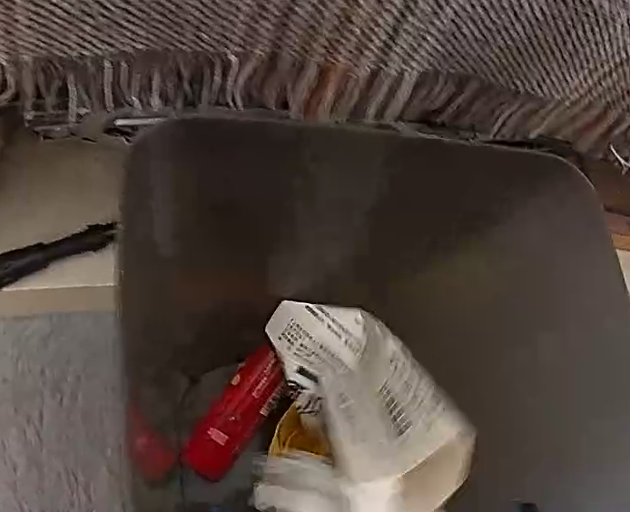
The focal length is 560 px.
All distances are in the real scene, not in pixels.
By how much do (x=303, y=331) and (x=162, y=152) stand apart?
0.453 ft

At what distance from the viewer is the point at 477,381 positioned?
0.28m

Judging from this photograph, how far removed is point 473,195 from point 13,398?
0.31 m

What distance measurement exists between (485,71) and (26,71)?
0.15m

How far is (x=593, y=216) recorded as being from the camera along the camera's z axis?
0.730ft

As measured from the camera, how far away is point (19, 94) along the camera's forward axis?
16.1cm

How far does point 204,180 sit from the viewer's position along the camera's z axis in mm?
212

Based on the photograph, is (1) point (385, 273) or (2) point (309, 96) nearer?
(2) point (309, 96)

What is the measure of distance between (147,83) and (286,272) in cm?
15.5

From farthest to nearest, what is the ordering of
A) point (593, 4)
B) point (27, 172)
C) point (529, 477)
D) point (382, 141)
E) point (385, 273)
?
1. point (27, 172)
2. point (385, 273)
3. point (529, 477)
4. point (382, 141)
5. point (593, 4)

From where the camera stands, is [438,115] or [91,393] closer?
[438,115]

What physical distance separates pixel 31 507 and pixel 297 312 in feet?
0.71

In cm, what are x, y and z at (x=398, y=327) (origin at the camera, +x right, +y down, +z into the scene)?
(5.0, 4.3, 33.6)

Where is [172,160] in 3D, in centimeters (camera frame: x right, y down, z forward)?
(-5.0, -3.5, 19.3)

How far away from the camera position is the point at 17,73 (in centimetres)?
15.1

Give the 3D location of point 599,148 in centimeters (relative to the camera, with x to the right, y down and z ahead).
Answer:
(12.5, -5.4, 22.7)

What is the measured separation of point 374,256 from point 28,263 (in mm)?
216

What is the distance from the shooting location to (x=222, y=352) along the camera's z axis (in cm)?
34.3

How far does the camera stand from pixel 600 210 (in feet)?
0.73

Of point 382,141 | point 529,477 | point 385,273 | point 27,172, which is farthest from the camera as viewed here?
point 27,172

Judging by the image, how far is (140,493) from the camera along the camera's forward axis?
13.0 cm

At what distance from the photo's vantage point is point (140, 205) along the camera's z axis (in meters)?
0.18

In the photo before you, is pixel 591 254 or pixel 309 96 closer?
pixel 309 96
